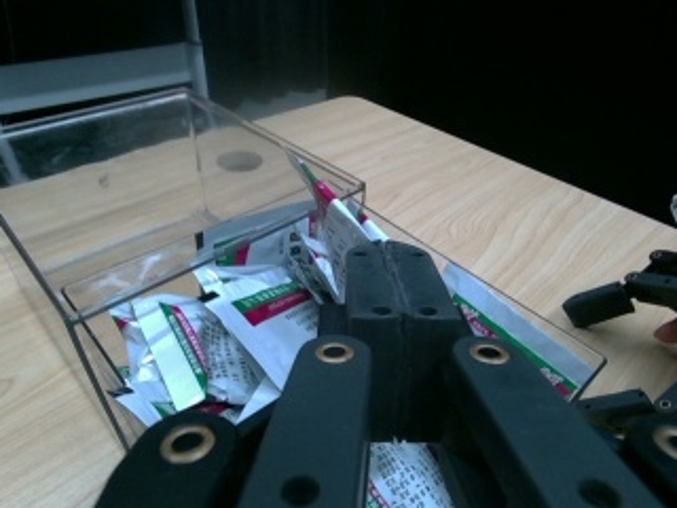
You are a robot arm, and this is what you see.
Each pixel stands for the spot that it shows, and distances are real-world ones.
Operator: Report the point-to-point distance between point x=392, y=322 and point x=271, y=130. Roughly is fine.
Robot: About 521 millimeters
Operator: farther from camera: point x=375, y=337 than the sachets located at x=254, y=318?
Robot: No
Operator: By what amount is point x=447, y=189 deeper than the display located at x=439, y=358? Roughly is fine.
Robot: Display not found
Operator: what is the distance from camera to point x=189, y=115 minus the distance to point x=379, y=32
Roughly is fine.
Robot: About -978 millimeters
